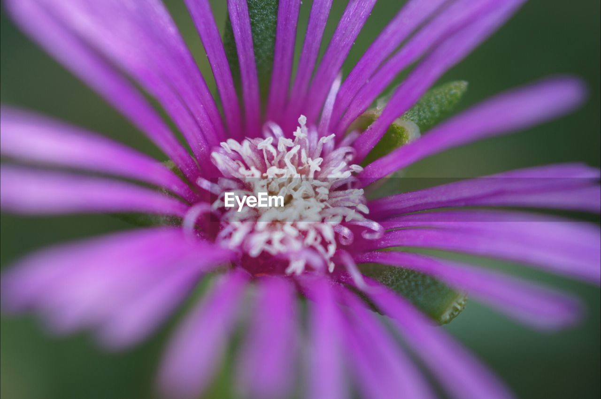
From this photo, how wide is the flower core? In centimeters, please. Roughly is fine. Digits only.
1

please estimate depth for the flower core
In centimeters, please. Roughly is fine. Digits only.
7

